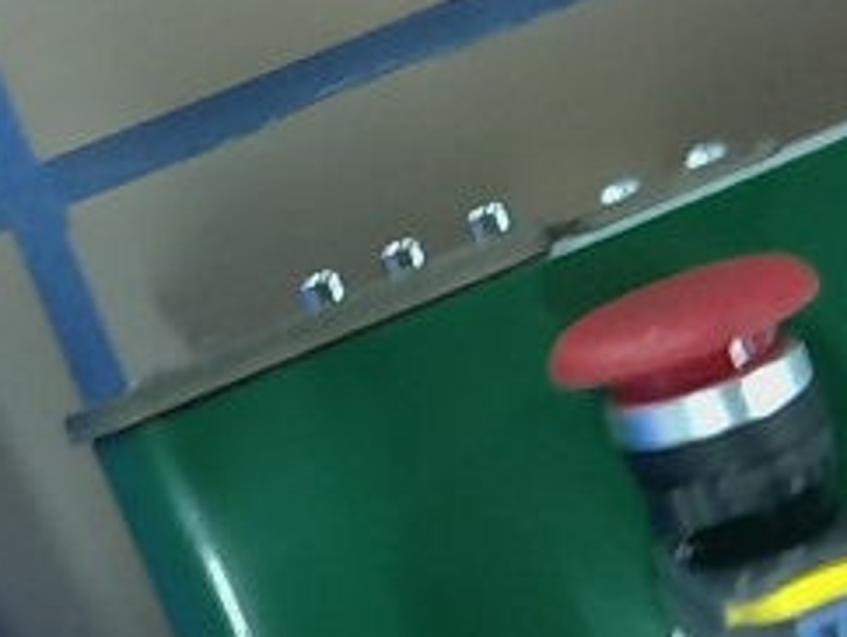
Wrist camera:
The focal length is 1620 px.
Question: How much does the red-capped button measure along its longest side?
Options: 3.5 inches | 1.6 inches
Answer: 1.6 inches

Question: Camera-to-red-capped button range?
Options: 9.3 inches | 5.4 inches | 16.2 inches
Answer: 9.3 inches

